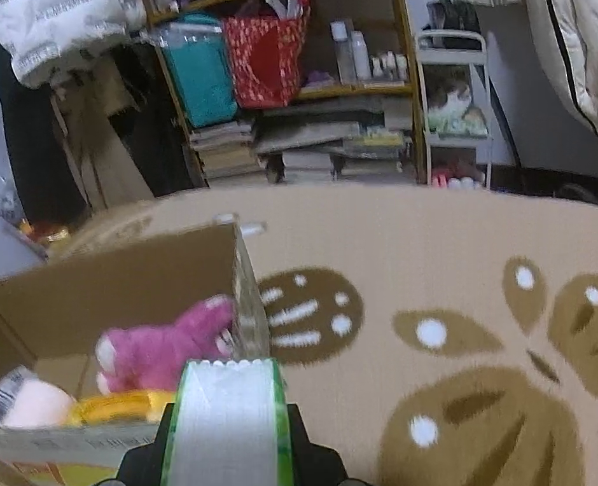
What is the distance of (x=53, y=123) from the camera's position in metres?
0.932

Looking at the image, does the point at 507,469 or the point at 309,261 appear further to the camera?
the point at 309,261

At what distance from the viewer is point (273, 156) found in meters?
1.191

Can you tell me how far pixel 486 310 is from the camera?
0.306 metres

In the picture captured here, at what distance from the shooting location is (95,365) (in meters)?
0.308

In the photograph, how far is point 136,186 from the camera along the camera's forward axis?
1.148 meters

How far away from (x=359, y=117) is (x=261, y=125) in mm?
296

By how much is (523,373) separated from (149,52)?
1.307 m

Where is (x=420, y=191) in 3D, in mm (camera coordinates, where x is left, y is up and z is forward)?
(-159, 70, 497)

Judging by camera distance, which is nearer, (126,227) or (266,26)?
(126,227)

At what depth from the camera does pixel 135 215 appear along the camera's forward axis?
589 millimetres

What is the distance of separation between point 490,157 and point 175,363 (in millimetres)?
1049

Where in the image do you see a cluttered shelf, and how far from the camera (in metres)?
(297, 60), 0.961 metres

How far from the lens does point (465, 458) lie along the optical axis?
8.19 inches

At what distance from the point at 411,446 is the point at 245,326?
135 mm

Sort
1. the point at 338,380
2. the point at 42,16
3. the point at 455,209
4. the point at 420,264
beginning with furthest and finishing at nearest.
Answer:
1. the point at 42,16
2. the point at 455,209
3. the point at 420,264
4. the point at 338,380

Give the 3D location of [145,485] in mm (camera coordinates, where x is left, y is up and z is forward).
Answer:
(31, -51, 67)

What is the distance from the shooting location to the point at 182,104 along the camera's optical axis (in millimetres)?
1077
